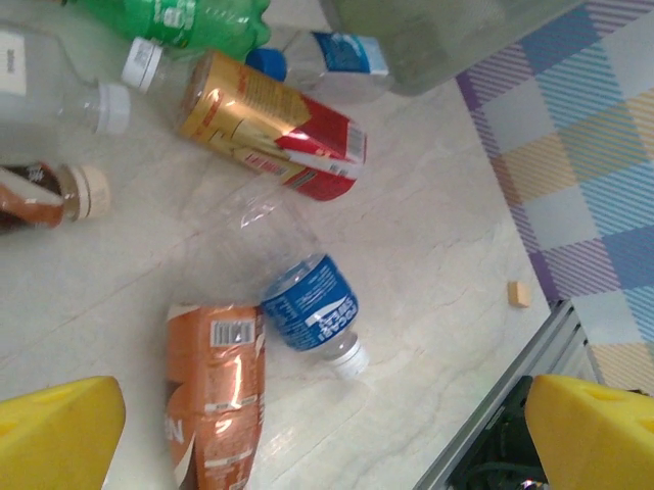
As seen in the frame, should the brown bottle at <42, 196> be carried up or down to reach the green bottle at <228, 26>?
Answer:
up
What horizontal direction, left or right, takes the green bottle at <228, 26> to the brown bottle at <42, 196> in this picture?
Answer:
left
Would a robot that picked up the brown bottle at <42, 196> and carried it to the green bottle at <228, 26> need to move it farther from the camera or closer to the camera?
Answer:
farther
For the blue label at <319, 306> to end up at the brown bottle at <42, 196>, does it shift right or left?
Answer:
left
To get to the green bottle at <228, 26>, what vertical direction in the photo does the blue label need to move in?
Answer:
up
